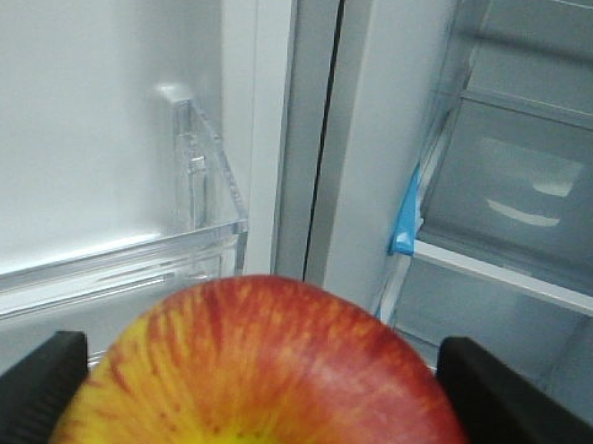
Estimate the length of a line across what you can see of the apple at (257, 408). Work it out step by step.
True size ≈ 5.9 cm
Opposite edges: (68, 408), (451, 408)
Apparent size = 451 − 68 = 383 px
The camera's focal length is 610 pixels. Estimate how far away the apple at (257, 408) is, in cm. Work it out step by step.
Depth = focal length × true size / apparent size = 610 × 5.9 / 383 = 9.4 cm
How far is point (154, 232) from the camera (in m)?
0.31
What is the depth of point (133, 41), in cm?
25.0
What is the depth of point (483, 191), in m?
0.97
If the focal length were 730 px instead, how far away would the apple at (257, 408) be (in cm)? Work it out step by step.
Depth = focal length × true size / apparent size = 730 × 5.9 / 383 = 11.2 cm
